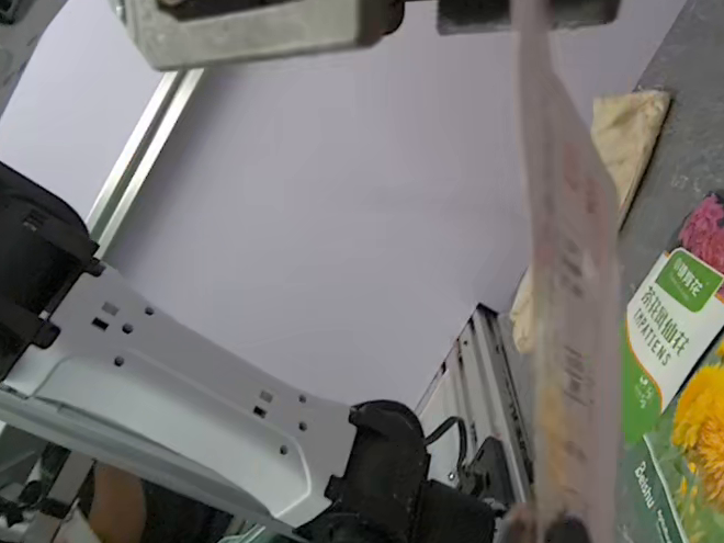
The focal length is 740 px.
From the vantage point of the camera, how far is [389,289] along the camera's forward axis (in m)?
0.856

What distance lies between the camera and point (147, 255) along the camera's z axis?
2.830ft

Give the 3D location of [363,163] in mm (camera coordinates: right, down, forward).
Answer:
(7, -110, 803)

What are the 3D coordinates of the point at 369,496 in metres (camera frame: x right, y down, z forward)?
(0.011, 0.134, 0.522)

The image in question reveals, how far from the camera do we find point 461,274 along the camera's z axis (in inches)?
33.11

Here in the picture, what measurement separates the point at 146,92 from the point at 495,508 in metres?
0.500

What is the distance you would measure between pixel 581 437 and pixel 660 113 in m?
0.568

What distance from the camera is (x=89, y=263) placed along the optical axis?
498 mm

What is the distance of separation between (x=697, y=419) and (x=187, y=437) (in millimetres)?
300

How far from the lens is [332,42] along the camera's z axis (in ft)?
0.508

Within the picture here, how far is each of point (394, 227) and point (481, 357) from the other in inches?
6.43

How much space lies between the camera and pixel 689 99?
1.868 feet

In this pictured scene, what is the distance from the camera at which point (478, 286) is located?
84.5 centimetres

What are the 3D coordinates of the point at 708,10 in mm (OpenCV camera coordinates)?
(313, -219, 599)

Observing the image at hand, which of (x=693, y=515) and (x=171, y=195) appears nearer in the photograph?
(x=693, y=515)

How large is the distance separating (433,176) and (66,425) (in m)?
0.430

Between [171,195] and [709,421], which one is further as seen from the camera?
[171,195]

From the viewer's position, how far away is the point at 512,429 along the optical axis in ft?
2.095

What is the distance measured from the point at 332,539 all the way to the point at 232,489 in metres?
0.075

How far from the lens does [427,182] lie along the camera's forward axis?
804mm
